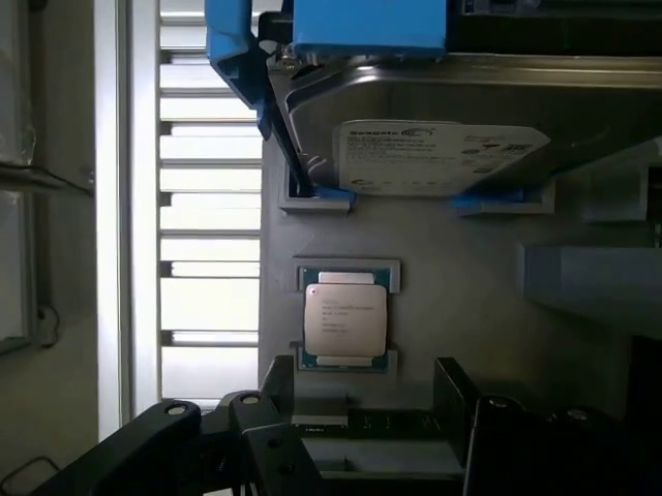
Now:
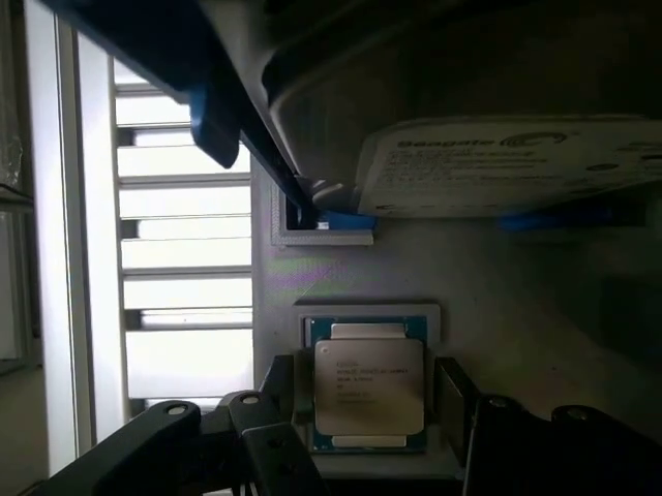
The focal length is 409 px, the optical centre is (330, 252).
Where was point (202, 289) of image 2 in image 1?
[221, 247]
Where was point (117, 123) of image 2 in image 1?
[160, 117]
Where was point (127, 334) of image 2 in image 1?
[162, 280]
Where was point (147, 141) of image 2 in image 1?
[181, 132]
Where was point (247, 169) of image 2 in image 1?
[259, 156]
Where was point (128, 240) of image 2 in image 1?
[165, 207]
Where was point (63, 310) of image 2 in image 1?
[113, 260]
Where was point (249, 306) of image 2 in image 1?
[257, 261]
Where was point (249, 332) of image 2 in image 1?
[257, 281]
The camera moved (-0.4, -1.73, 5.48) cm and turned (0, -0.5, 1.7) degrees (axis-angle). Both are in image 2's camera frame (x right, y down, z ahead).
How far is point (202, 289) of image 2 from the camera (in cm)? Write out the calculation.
Same point in image 1: (221, 247)
Lens distortion: small
Corrected for the turn = (221, 247) rotated by (0, 0.5, -1.7) degrees = (225, 250)
Disparity in y = 250 - 289 = -39 px
Pixels from centre = 250 - 252 = -2 px
Depth = (focal length * move down - pixels from centre * move ahead) / disparity = (409 * (-1.73) - (-2) * 5.48) / (-39) = (-707.57 - (-10.96)) / (-39) = -696.61 / (-39) = 17.9 cm
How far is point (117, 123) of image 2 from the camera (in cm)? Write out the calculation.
Same point in image 1: (160, 117)
Lens distortion: small
Corrected for the turn = (160, 117) rotated by (0, 0.5, -1.7) degrees = (160, 123)
Disparity in x = 160 - 117 = 43 px
Pixels from centre = 160 - 330 = -170 px
Depth = (focal length * move right - pixels from centre * move ahead) / disparity = (409 * (-0.4) - (-170) * 5.48) / 43 = (-163.6 - (-931.6)) / 43 = 768 / 43 = 17.9 cm
